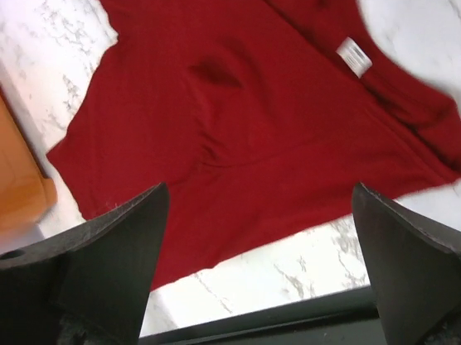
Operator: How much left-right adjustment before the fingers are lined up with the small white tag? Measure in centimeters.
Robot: 7.8 centimetres right
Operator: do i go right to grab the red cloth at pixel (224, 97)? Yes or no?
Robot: no
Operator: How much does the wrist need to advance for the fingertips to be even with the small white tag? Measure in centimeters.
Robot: 16.7 centimetres
